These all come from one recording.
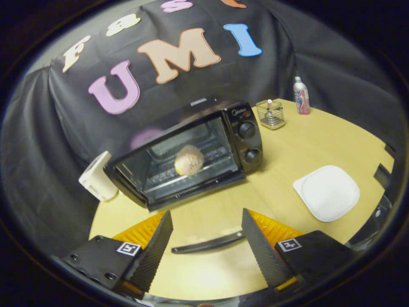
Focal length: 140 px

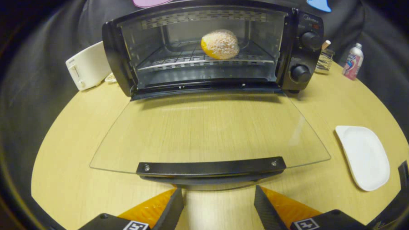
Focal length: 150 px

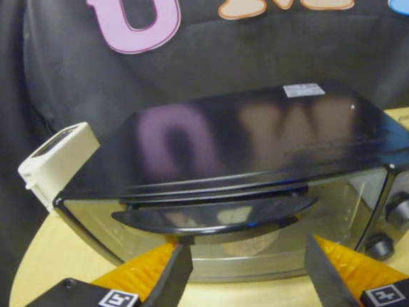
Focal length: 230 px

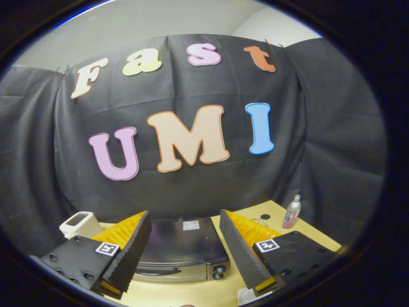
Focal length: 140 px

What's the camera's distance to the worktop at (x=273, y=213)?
62.7 centimetres.
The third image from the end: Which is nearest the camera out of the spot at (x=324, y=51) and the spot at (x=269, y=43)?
The spot at (x=269, y=43).
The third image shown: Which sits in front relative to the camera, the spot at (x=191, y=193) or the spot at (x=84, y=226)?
The spot at (x=191, y=193).
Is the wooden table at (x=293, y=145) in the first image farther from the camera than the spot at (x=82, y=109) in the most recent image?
No.
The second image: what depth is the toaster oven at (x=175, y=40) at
35.6 centimetres.
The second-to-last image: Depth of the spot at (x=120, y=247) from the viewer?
20.7 centimetres.
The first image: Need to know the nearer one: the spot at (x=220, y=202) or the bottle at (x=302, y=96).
The spot at (x=220, y=202).
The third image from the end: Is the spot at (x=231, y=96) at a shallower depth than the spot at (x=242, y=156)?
No.
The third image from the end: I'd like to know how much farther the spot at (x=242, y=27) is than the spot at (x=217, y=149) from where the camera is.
14.5 centimetres.
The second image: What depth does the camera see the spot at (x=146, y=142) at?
20.1 centimetres.
